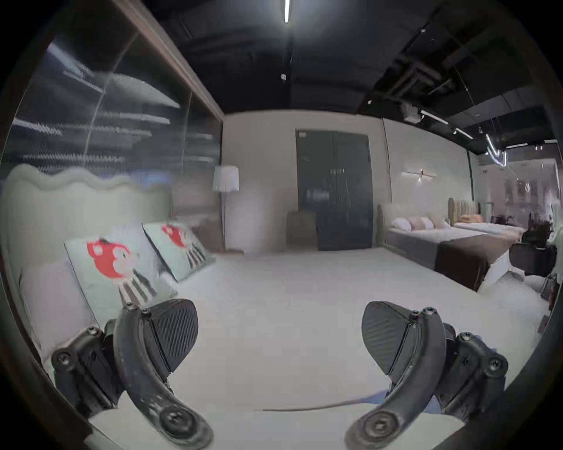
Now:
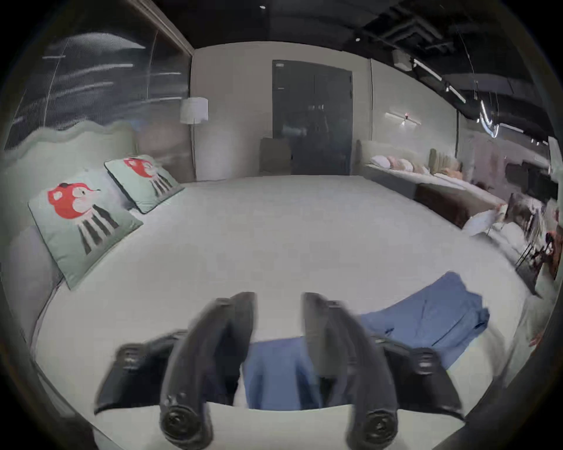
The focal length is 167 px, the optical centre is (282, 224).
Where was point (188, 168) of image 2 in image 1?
[217, 231]
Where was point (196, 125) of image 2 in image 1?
[227, 193]
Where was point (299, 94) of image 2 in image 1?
[322, 163]
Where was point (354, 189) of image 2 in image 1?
[376, 266]
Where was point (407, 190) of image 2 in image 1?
[428, 251]
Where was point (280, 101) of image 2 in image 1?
[304, 171]
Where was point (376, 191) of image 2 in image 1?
[397, 265]
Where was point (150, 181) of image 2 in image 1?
[185, 251]
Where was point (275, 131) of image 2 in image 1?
[300, 201]
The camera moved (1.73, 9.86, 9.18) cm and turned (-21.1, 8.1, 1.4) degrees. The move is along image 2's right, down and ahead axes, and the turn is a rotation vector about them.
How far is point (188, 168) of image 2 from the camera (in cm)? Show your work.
Same point in image 1: (217, 231)
Lens distortion: too large to triangulate
Depth by eye ≈ 220.8 cm
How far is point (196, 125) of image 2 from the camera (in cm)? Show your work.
Same point in image 1: (227, 193)
Lens distortion: too large to triangulate
Depth by eye ≈ 215.8 cm
